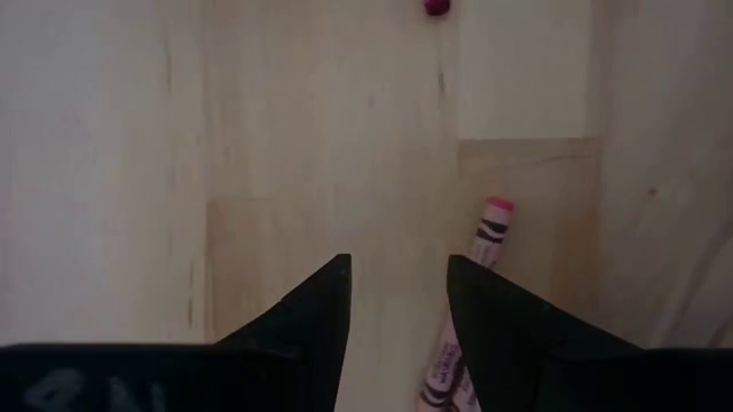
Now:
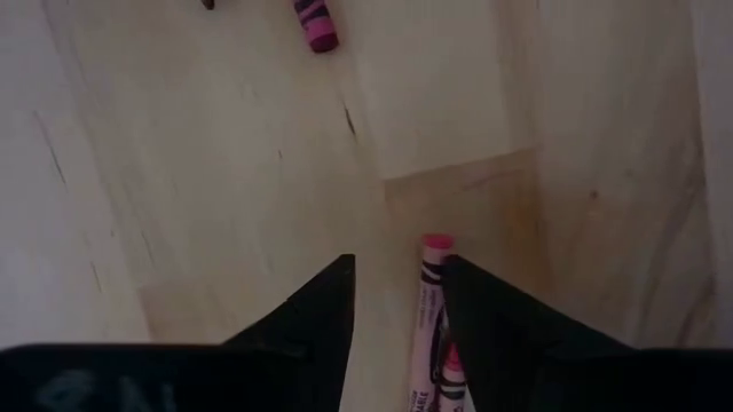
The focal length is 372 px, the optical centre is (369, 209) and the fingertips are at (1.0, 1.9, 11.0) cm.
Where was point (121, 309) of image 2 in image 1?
[188, 217]
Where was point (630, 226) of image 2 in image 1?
[681, 227]
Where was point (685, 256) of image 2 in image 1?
[728, 267]
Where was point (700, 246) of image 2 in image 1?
out of view
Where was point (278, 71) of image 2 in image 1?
[390, 26]
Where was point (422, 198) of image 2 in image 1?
[492, 163]
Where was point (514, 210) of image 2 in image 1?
[575, 190]
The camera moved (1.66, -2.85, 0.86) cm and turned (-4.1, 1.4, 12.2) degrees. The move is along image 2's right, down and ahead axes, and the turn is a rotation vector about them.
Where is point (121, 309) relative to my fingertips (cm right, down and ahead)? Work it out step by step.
Same point in image 1: (188, 217)
Lens distortion: small
Without the rotation = (188, 217) rotated by (4.1, -1.4, -12.2) degrees = (180, 230)
Shift in y = 230 - 309 = -79 px
Pixels from centre = 230 - 209 = 21 px
Depth = (focal length · move down - pixels from centre · move ahead) / shift = (372 · (-2.85) - 21 · 0.86) / (-79) = (-1060.2 - 18.06) / (-79) = -1078.26 / (-79) = 13.6 cm
Right of the camera = (x - centre x) · depth / focal length = (121 - 369) · 13.6 / 372 = -9.1 cm
Down from the camera = (y - centre y) · depth / focal length = (309 - 209) · 13.6 / 372 = 3.7 cm
From the fingertips = (right, down, depth) - fingertips = (-9.1, 3.7, 13.6) - (1.0, 1.9, 11.0) = (-10.1, 1.8, 2.6) cm
If I closed now, would that point be between the fingertips? no
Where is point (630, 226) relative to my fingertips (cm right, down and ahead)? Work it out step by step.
Same point in image 1: (681, 227)
Lens distortion: small
Without the rotation = (681, 227) rotated by (4.1, -1.4, -12.2) degrees = (662, 136)
Shift in y = 136 - 226 = -90 px
Pixels from centre = 136 - 209 = -73 px
Depth = (focal length · move down - pixels from centre · move ahead) / shift = (372 · (-2.85) - (-73) · 0.86) / (-90) = (-1060.2 - (-62.78)) / (-90) = -997.42 / (-90) = 11.1 cm
Right of the camera = (x - centre x) · depth / focal length = (630 - 369) · 11.1 / 372 = 7.8 cm
Down from the camera = (y - centre y) · depth / focal length = (226 - 209) · 11.1 / 372 = 0.5 cm
From the fingertips = (right, down, depth) - fingertips = (7.8, 0.5, 11.1) - (1.0, 1.9, 11.0) = (6.8, -1.4, 0.1) cm
If I closed now, would that point be between the fingertips? no
